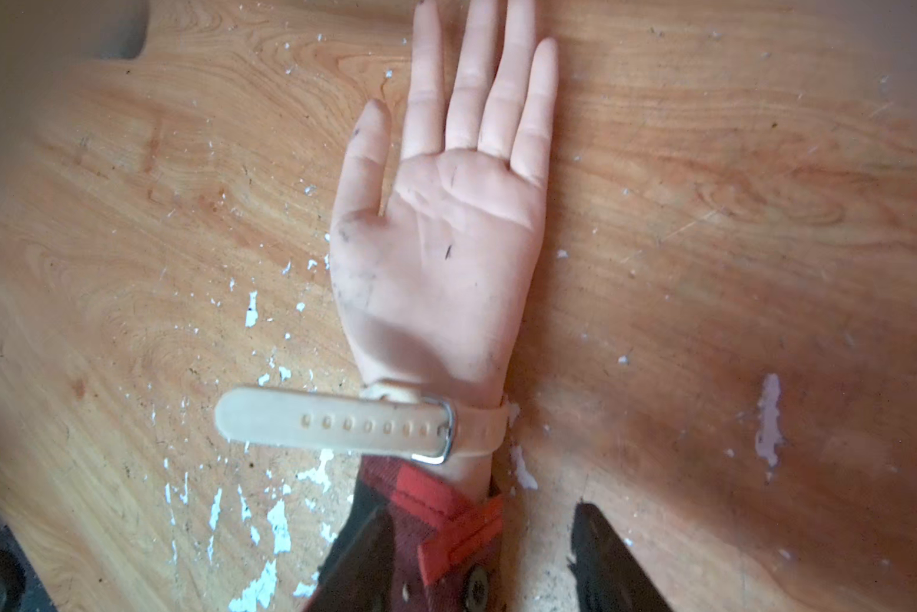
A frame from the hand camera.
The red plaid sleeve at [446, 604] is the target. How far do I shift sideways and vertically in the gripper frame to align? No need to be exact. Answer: Left 1 cm, down 5 cm
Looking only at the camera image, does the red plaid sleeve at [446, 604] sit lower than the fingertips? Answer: Yes
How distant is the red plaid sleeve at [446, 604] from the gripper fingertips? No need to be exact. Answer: About 5 cm
